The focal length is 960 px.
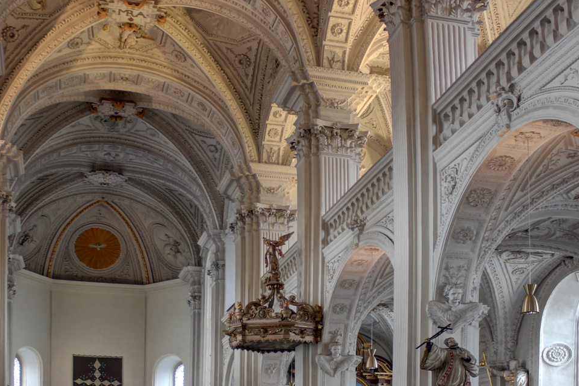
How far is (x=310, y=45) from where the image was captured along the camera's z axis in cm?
1904

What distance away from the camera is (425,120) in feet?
43.2

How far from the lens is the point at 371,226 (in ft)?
51.2

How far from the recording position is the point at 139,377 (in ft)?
123

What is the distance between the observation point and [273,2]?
19.3 meters

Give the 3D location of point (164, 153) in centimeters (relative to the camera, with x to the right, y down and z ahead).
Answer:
(-395, -124, 3022)

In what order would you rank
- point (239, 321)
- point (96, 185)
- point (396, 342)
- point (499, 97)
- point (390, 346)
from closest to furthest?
point (499, 97) → point (396, 342) → point (239, 321) → point (390, 346) → point (96, 185)

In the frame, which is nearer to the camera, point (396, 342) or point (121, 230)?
point (396, 342)

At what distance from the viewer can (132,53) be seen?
24.1m

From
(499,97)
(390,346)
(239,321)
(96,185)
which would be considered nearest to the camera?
(499,97)

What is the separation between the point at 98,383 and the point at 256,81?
1760 cm

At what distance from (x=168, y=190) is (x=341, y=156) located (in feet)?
53.9

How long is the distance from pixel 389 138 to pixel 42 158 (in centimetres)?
1138

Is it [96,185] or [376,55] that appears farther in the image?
[96,185]

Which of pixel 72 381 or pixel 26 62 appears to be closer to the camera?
pixel 26 62

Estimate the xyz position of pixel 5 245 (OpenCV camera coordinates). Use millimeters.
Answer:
(-7352, 1373, 24427)

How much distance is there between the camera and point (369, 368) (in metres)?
27.1

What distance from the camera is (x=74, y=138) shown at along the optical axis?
29206 millimetres

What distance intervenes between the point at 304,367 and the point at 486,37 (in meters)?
7.28

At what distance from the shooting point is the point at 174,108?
83.9 ft

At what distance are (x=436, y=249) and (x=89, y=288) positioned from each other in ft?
89.4

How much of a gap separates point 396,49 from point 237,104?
1052 centimetres

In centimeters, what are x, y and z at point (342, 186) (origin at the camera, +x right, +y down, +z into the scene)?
(104, -13, 1924)
